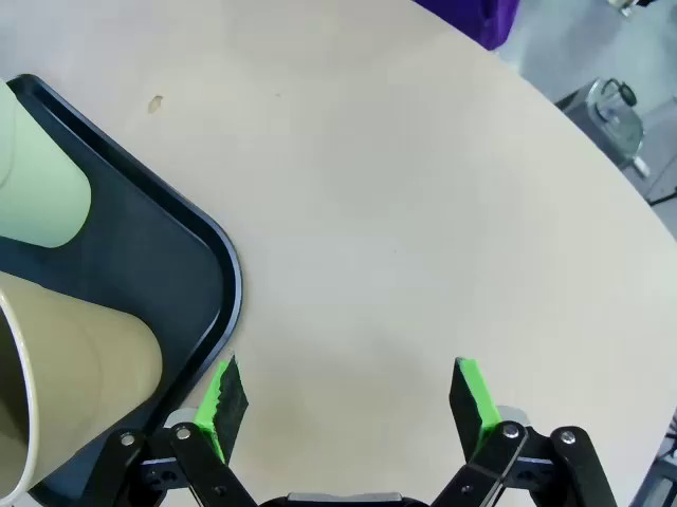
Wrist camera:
Input: How much distance separates the camera from pixel (158,35), in centimetres? No need to be exact.
Output: 27 centimeters
Input: depth of pixel (148,171)
[centimetres] No need to be exact.
Output: 24 centimeters
Input: Please tell me the depth of pixel (616,52) as seen from the camera. [centimetres] No need to be exact.
Output: 155 centimeters
Input: Pixel (534,43): less than 200 centimeters from camera? (Y/N)
Output: Y
Input: Measure the straight-line distance from pixel (158,35) to pixel (616,52). [centimetres] No need to be exact.
Output: 236 centimeters
Input: Is it the case that pixel (386,351) is closer to the camera than pixel (599,48)? (Y/N)
Output: Y
Input: distance pixel (534,43) and pixel (599,48)
[centimetres] No need to be exact.
Output: 52 centimeters
